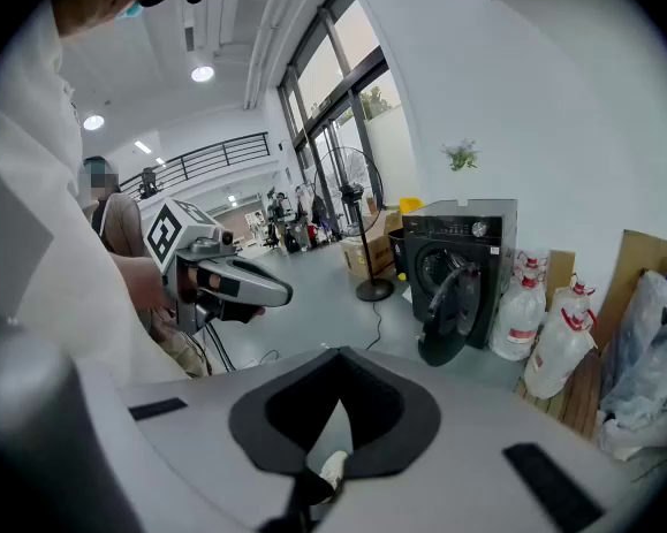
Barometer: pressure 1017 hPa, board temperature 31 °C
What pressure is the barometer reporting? 1017 hPa
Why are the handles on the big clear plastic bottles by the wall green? They're actually red.
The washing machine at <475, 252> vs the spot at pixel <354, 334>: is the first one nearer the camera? Yes
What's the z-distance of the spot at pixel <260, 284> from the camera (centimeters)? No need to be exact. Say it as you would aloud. Seventeen centimetres
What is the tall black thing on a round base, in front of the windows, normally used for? Blowing air to cool people.
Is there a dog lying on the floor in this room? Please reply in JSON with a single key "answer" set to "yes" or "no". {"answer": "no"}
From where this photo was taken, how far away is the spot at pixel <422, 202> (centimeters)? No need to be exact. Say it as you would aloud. One hundred fifty-five centimetres
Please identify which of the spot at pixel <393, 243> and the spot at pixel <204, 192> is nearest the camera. The spot at pixel <393, 243>
